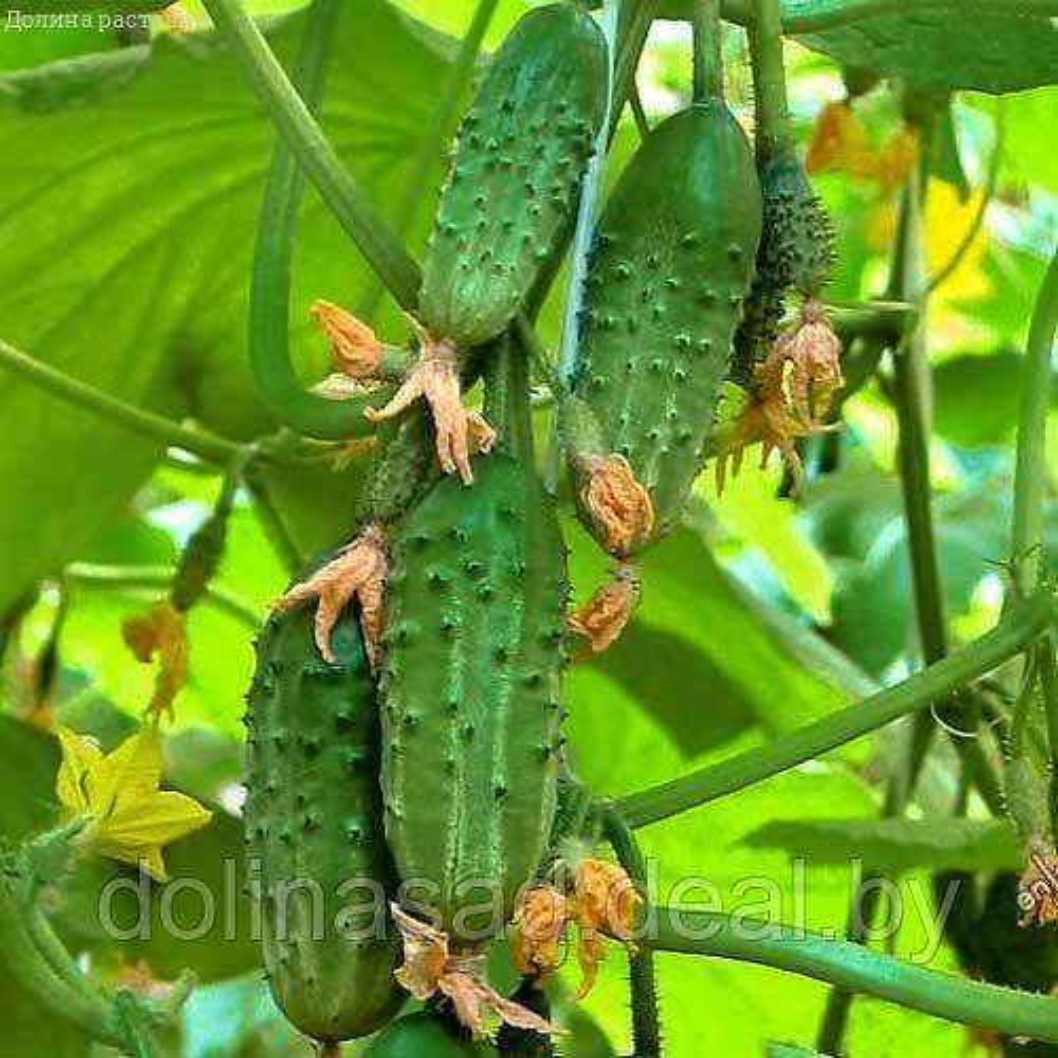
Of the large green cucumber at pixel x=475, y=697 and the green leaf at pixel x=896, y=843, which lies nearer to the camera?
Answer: the large green cucumber
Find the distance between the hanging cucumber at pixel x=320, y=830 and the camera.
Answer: roughly 663 millimeters
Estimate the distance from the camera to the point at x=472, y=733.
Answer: roughly 653 millimeters
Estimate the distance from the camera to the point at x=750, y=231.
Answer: roughly 690 millimeters
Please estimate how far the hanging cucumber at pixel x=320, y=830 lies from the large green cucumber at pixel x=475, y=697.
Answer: roughly 40 millimeters
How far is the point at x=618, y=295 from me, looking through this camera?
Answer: roughly 685 millimeters
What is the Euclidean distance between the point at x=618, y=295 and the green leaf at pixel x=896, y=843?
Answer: roughly 232 millimeters
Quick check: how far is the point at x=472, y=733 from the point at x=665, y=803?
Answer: roughly 56 millimeters
